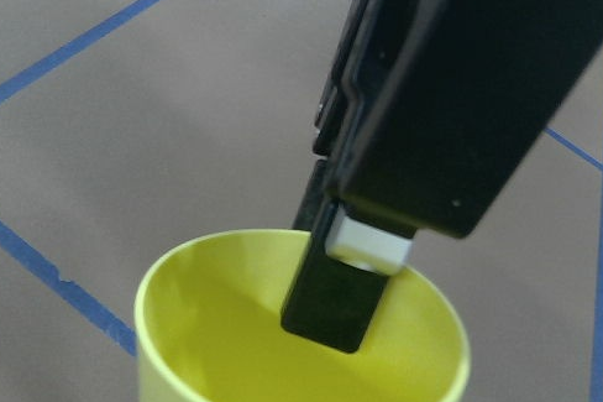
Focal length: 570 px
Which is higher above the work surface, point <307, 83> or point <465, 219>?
point <465, 219>
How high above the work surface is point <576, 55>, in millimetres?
approximately 232 mm
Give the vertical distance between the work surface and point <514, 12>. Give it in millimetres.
approximately 233 mm
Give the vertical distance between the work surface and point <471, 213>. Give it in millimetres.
approximately 194 mm
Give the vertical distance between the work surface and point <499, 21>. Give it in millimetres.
approximately 230 mm
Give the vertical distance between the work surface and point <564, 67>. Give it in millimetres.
approximately 229 mm
